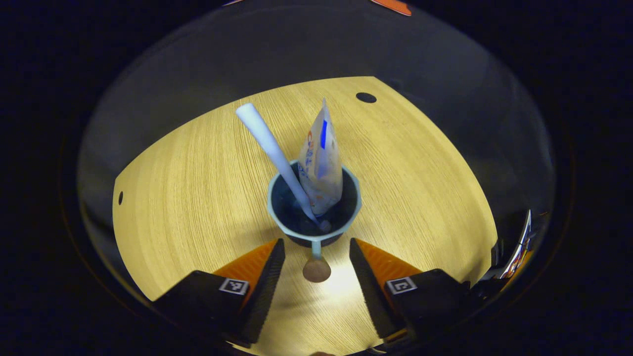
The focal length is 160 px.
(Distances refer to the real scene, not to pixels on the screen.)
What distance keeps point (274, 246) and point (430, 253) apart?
0.916 ft

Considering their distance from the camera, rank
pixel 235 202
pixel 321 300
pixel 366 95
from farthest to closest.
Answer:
pixel 366 95, pixel 235 202, pixel 321 300

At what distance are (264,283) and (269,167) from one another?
23.1 centimetres

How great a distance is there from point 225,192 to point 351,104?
36.6 cm

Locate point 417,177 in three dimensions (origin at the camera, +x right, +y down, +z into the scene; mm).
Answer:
(203, -7, 271)

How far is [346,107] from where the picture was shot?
0.34 metres

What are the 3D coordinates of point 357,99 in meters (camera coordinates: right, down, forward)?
(0.110, -0.244, 0.358)

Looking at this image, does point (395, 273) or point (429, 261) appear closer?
point (395, 273)

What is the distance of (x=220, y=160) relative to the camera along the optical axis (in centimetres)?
28.1

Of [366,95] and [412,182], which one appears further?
[366,95]

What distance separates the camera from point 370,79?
1.351 feet

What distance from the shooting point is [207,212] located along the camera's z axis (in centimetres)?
23.9

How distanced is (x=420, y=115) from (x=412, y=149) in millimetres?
170

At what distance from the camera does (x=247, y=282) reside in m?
0.06

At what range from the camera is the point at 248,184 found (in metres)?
0.26

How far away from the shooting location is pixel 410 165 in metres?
0.28

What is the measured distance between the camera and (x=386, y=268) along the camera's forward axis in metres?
0.08
